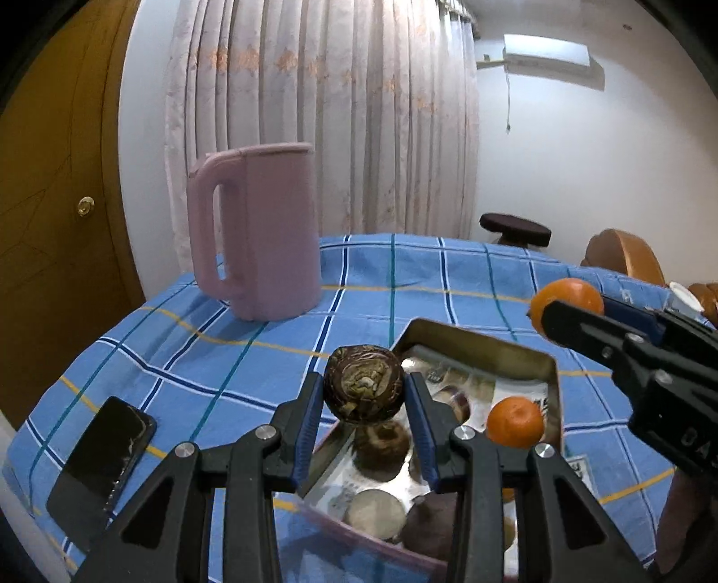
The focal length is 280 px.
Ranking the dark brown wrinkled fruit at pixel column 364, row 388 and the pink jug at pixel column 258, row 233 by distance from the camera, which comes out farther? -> The pink jug.
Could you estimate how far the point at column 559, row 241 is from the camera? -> 201.6 centimeters.
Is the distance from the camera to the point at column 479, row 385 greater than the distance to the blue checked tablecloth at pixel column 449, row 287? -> Nope.
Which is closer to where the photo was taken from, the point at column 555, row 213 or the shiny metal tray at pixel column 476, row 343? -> The shiny metal tray at pixel column 476, row 343.
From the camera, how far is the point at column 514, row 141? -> 189.5 centimeters.
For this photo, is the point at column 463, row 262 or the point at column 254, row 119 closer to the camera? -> The point at column 463, row 262.
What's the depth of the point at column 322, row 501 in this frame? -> 14.6 centimeters.
